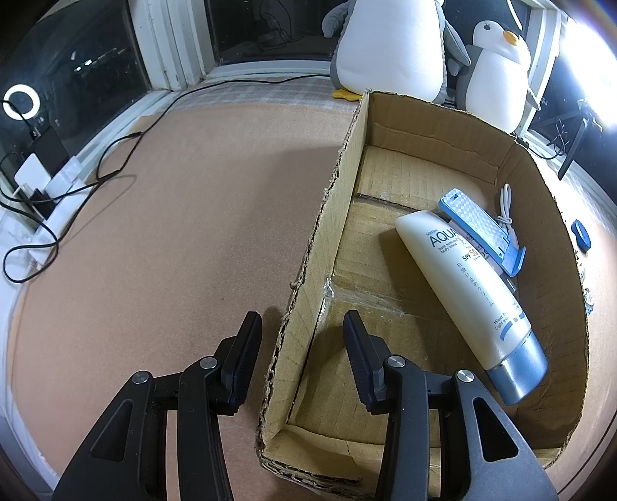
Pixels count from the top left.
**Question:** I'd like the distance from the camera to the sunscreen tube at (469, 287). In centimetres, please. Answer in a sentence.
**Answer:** Looking through the camera, the sunscreen tube at (469, 287) is about 10.6 cm away.

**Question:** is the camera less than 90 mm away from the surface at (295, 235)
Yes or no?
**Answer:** no

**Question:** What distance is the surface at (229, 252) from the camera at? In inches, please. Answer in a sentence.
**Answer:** From where the picture was taken, the surface at (229, 252) is about 6.3 in away.

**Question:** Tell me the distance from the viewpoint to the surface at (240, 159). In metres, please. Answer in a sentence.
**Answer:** The surface at (240, 159) appears at a camera distance of 0.212 m.

